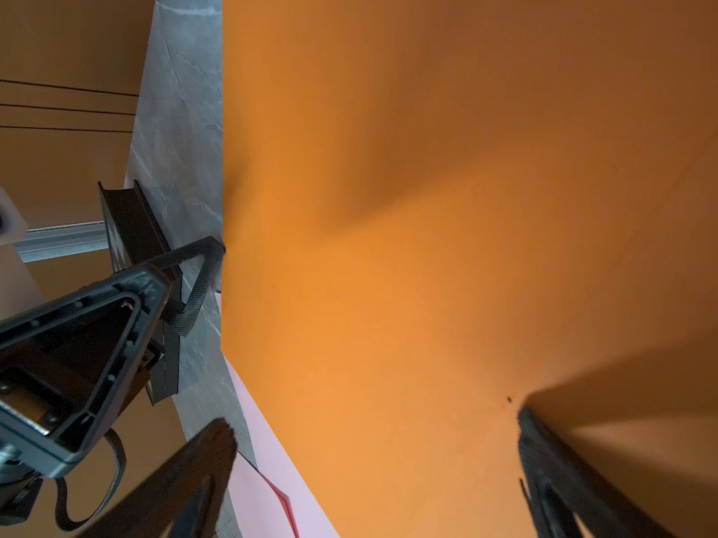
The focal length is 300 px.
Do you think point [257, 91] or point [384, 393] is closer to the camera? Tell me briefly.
Looks like point [384, 393].
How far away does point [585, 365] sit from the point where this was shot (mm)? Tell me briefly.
Estimated at 82 mm.
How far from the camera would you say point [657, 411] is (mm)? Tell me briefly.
About 73 mm from the camera.
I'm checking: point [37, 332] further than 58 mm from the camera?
Yep
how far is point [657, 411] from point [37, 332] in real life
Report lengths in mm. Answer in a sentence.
My estimate is 224 mm.
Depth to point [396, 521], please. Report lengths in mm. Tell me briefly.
Roughly 155 mm.
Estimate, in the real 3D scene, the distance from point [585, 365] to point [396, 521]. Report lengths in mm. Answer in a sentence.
It's about 127 mm.
